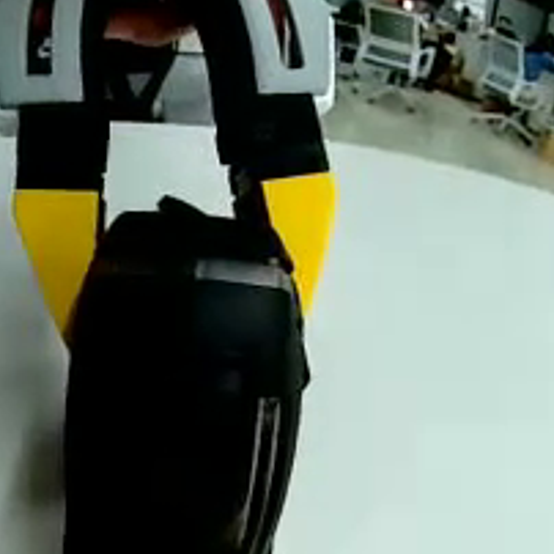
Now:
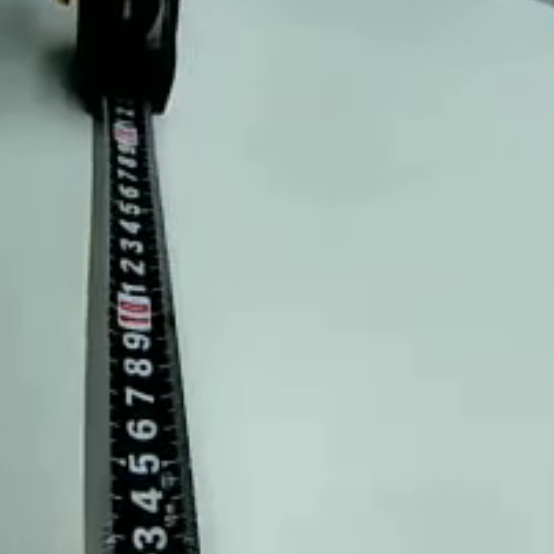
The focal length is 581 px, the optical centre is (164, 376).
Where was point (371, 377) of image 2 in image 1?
out of view
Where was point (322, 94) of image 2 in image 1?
out of view
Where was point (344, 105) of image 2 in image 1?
out of view
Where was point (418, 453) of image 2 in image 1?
out of view
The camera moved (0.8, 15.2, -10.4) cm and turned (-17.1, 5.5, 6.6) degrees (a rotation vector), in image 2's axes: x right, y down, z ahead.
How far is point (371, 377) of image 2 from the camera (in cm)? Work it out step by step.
Match in image 1: out of view, so can't triangulate
Estimated depth ≈ 17.9 cm
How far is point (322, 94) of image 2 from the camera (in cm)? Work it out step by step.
Match in image 1: out of view, so can't triangulate
Estimated depth ≈ 27.4 cm
